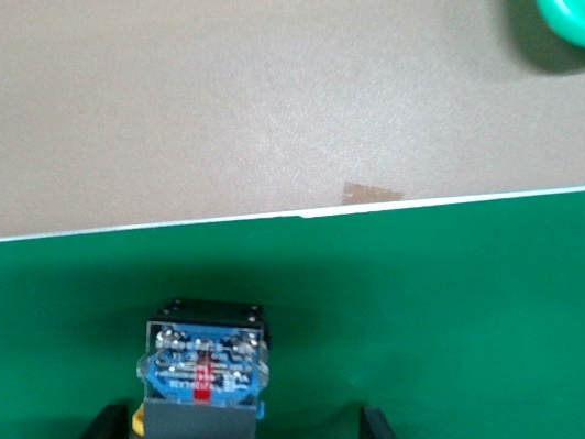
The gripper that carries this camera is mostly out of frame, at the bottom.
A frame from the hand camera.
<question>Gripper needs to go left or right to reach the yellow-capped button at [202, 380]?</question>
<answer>left</answer>
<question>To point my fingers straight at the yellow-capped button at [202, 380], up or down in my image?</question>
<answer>up</answer>
